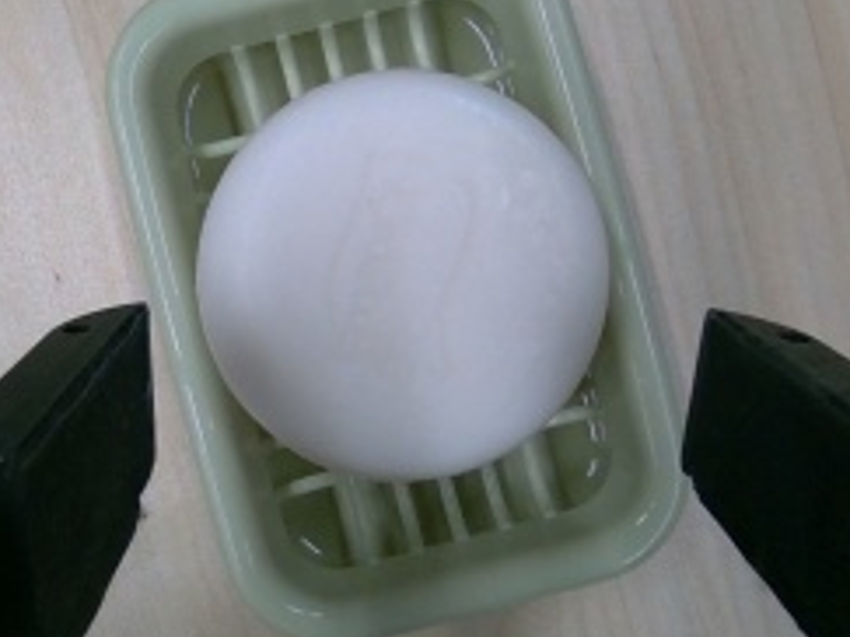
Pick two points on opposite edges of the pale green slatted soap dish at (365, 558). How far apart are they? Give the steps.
True span ~ 8.3 cm
Endpoints: (167, 342), (631, 220)
Apparent span = sqrt((631 - 167)**2 + (342 - 220)**2) = 480 px
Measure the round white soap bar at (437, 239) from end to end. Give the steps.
True span ~ 6.3 cm
Endpoints: (258, 419), (548, 130)
Apparent span = sqrt((548 - 258)**2 + (419 - 130)**2) = 409 px
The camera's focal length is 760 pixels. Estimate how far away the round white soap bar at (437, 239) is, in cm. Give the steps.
Depth = focal length * true span / apparent span = 760 * 6.3 / 409 = 11.7 cm
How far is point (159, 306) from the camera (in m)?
0.131
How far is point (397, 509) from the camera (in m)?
0.152
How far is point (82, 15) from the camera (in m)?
0.165
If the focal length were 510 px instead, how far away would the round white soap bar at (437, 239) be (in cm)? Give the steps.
Depth = focal length * true span / apparent span = 510 * 6.3 / 409 = 7.9 cm
